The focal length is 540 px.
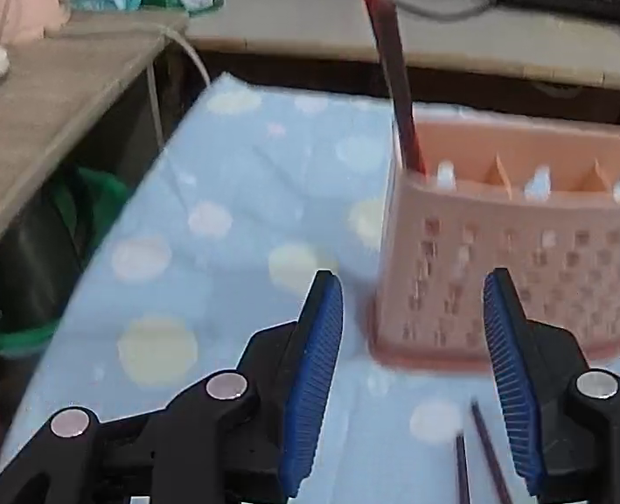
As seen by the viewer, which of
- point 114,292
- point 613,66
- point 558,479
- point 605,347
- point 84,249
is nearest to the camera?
point 558,479

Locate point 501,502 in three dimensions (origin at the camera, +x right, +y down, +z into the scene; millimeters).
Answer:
(96, 143, 262)

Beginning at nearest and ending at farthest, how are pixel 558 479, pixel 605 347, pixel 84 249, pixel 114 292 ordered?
1. pixel 558 479
2. pixel 605 347
3. pixel 114 292
4. pixel 84 249

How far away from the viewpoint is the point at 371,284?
375 mm

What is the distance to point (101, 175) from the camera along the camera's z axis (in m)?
0.76

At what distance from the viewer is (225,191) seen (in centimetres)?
44.3

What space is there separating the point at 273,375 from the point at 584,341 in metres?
0.28

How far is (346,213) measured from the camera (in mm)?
427

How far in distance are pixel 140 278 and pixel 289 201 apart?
5.37 inches

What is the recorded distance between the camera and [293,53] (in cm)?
65.6

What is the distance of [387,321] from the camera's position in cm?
30.7

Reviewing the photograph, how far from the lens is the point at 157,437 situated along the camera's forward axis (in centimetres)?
7.6

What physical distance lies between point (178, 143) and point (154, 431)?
0.45 m

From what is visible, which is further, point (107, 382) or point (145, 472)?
point (107, 382)

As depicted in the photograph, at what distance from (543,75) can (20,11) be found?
2.230ft

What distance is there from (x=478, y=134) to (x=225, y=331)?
7.85 inches

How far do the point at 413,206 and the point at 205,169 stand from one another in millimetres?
268

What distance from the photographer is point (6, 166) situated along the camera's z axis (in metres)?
0.40

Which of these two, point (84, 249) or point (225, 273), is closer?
point (225, 273)

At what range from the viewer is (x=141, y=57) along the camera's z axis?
21.75 inches

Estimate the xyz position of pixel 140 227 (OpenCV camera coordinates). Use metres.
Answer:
(-0.134, -0.015, 0.411)

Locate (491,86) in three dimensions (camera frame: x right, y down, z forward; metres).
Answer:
(0.243, -0.222, 0.673)

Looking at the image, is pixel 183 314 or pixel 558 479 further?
pixel 183 314
